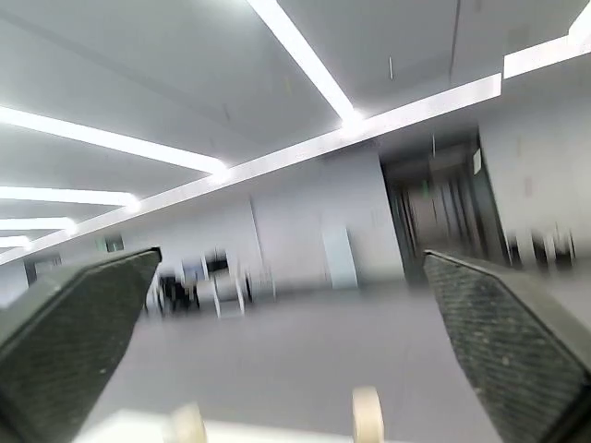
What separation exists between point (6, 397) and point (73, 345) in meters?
0.02

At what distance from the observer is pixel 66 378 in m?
0.07

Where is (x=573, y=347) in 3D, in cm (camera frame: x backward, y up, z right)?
(-5.5, -2.2, 5.5)

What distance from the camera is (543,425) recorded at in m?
0.06

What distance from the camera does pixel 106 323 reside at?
76 millimetres

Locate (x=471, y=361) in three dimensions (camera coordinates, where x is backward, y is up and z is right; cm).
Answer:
(-7.9, -3.5, 5.0)

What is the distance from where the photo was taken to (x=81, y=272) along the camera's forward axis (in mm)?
70

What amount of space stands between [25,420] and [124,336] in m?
0.03

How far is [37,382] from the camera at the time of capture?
0.207 feet

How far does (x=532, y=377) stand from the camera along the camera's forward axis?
62 mm

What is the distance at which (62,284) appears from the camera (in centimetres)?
6.8

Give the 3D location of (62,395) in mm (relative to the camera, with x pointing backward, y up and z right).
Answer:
(-69, -39, -58)

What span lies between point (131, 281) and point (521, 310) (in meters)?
0.10

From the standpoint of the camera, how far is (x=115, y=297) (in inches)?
3.05

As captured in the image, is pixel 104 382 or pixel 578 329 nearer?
pixel 578 329

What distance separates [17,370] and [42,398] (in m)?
0.01

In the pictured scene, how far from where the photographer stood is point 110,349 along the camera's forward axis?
7.8cm
